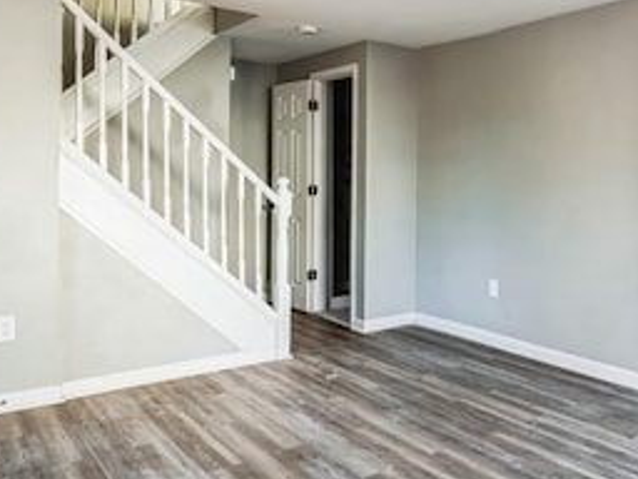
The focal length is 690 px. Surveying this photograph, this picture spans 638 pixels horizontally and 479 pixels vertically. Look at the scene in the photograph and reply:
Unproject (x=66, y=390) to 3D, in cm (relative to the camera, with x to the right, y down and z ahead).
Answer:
(-131, 82, 422)

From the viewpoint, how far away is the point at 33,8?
3969mm

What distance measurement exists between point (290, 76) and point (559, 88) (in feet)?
9.91

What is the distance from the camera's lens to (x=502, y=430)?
10.8 ft

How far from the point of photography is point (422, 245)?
5669 millimetres

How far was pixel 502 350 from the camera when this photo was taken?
4.82 m

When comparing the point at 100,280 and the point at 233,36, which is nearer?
the point at 100,280

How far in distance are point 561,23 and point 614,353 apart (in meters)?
2.14

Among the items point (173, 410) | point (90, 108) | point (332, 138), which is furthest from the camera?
point (332, 138)

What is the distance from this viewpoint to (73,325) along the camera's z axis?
13.9ft

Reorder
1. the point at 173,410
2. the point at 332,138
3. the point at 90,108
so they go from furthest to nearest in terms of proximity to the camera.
the point at 332,138
the point at 90,108
the point at 173,410

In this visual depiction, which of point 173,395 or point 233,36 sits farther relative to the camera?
point 233,36

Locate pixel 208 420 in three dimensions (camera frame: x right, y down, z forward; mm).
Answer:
(-515, 910, 3736)

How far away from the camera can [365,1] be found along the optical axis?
4223 millimetres

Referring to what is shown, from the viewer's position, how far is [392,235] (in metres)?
5.62

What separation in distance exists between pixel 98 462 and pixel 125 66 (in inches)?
90.3

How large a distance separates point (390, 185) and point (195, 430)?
2.67 meters

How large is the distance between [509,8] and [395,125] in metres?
1.62

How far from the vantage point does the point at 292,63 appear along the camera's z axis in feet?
21.8

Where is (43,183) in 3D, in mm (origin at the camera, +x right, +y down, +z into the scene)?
(-1365, -296, 4041)

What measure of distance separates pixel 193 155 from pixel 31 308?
1.82 meters

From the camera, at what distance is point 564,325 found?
4.34 meters

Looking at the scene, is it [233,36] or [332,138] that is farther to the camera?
[332,138]
